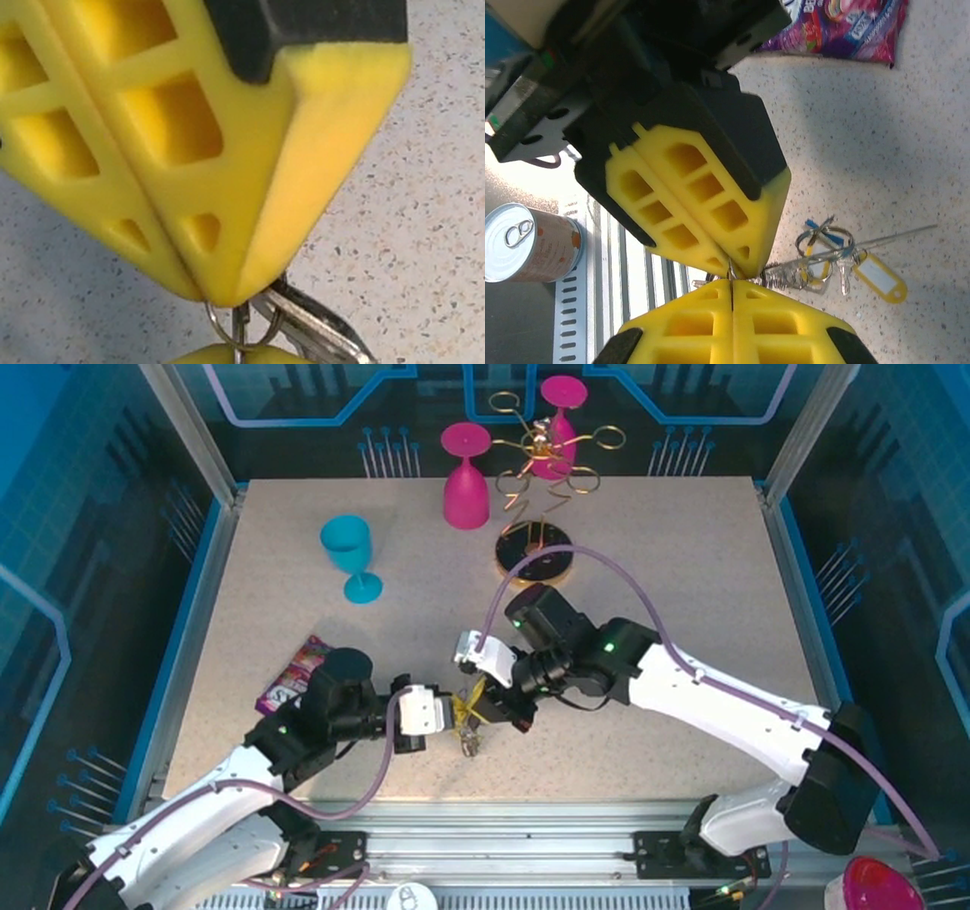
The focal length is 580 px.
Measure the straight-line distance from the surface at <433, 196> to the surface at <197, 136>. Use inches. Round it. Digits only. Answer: 10
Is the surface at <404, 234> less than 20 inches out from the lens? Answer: Yes.
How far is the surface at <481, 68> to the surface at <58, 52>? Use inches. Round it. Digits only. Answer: 13
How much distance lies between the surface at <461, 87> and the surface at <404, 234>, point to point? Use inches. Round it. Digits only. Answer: 4
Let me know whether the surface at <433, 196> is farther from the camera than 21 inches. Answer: No.
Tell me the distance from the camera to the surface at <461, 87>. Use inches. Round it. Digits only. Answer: 13
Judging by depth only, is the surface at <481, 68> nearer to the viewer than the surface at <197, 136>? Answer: No.
